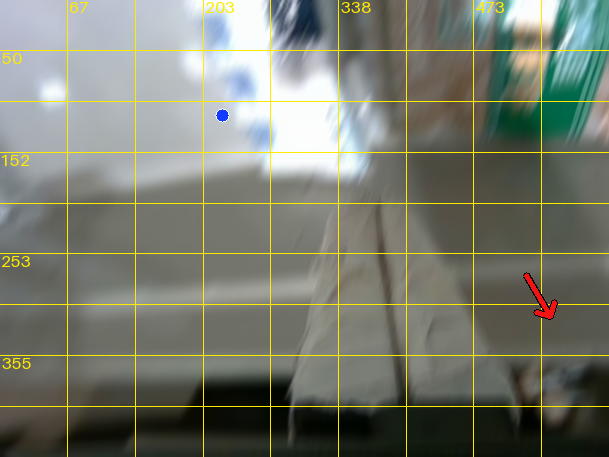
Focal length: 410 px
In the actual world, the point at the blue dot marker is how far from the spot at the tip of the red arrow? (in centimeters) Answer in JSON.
{"result_cm": 29.6}

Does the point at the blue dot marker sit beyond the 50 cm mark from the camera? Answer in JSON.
{"result": false}

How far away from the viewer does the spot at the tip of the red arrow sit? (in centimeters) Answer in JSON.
{"result_cm": 24.1}

